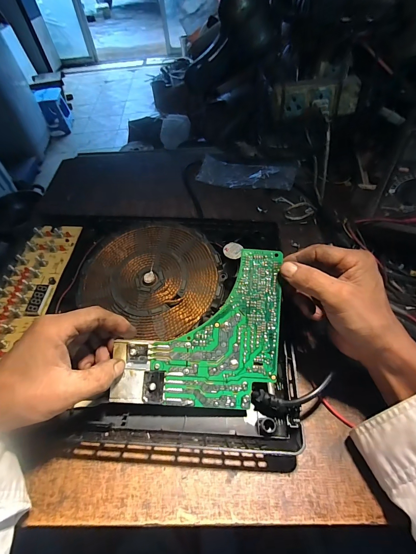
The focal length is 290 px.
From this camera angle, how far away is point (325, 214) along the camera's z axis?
0.49 m

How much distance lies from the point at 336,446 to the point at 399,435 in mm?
71

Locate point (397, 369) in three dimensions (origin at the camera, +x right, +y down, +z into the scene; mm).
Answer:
(165, 81, 253)

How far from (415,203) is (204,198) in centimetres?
31.5

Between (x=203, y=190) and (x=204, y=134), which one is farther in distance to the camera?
(x=204, y=134)

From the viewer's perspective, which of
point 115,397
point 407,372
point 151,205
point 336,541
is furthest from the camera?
point 336,541

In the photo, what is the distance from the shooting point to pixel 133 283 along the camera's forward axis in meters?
0.37

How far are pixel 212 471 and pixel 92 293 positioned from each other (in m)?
0.24

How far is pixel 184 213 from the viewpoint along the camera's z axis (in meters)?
0.50

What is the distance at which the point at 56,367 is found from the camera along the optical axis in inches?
9.78

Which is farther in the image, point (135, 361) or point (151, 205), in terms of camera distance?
point (151, 205)

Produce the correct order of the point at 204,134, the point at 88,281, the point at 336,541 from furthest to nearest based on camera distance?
1. the point at 204,134
2. the point at 336,541
3. the point at 88,281

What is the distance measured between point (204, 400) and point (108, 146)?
246.6 centimetres

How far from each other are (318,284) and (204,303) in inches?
5.36

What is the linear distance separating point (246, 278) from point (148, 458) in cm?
20.2

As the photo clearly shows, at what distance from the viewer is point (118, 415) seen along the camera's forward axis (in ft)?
0.99

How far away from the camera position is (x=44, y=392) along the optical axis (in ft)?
0.77

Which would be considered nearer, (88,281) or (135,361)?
(135,361)

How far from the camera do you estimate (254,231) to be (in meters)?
0.44

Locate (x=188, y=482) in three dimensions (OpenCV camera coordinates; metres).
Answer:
(-0.018, 0.193, 0.273)

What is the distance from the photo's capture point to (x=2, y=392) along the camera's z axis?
0.756 ft

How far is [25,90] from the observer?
2186 mm

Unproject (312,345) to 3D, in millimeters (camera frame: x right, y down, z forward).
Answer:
(126, 83, 352)
